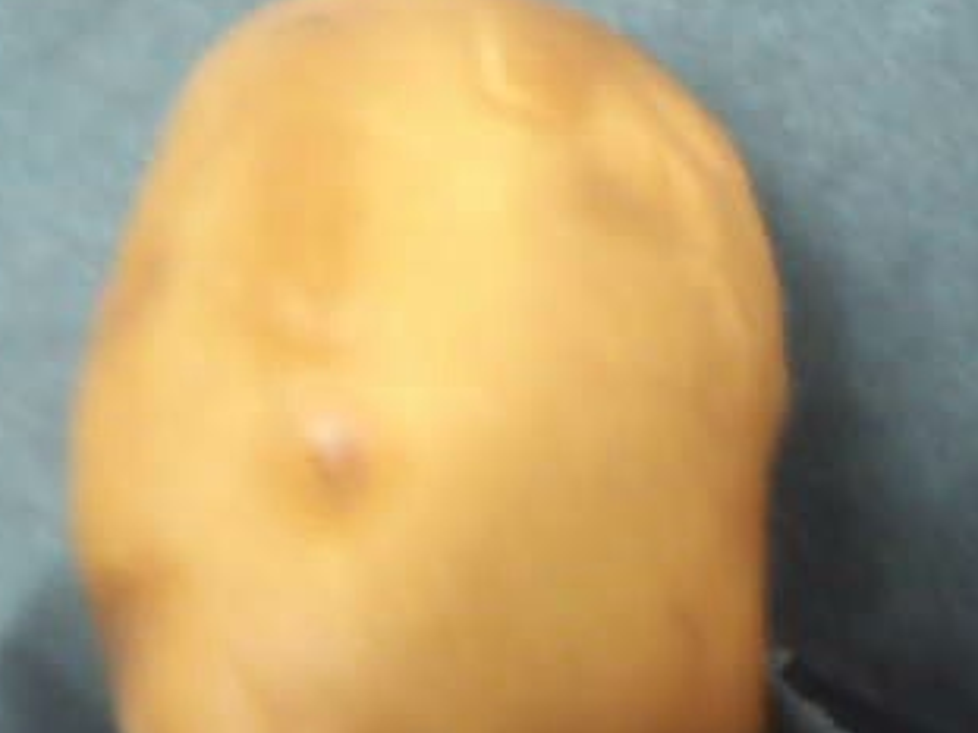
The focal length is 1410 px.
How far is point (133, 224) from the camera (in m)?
0.13
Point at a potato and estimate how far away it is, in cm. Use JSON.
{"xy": [432, 404], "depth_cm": 10.1}
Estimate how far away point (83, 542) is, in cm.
11.8
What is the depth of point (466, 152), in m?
0.11
